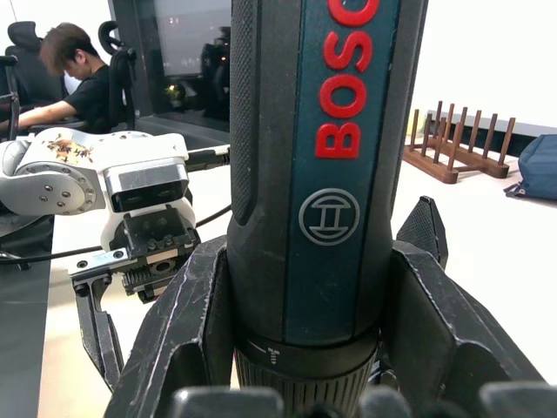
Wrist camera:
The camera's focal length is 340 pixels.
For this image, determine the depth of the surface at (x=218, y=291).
Approximately 6.8 centimetres.
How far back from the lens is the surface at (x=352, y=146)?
Approximately 6.1 centimetres.
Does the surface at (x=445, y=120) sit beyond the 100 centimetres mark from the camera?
No.
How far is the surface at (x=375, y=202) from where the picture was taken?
Approximately 6.5 centimetres.
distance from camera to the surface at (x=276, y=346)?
Approximately 7.4 centimetres.
